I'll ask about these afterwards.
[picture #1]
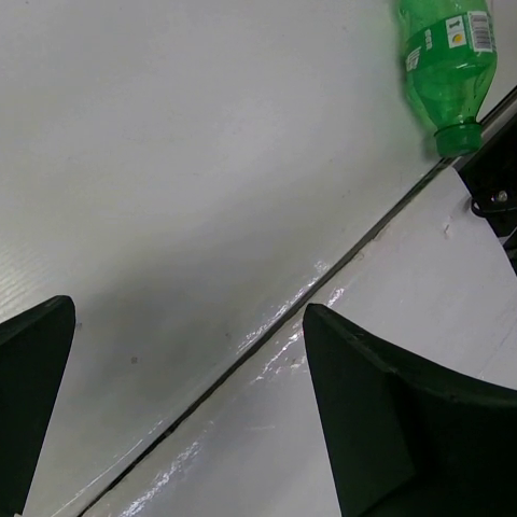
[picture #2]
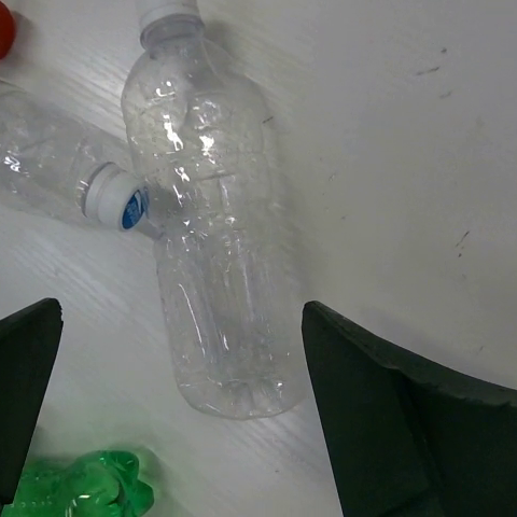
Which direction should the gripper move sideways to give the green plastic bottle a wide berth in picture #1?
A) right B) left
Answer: B) left
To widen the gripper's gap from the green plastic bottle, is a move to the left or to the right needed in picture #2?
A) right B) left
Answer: A) right
